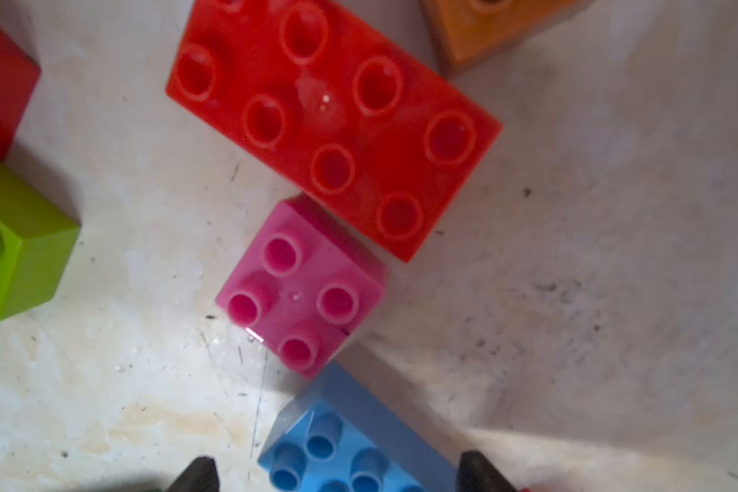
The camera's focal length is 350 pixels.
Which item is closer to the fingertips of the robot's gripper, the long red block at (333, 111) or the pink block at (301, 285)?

The pink block

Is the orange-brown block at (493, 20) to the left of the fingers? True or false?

False

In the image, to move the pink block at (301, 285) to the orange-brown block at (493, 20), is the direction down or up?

Up

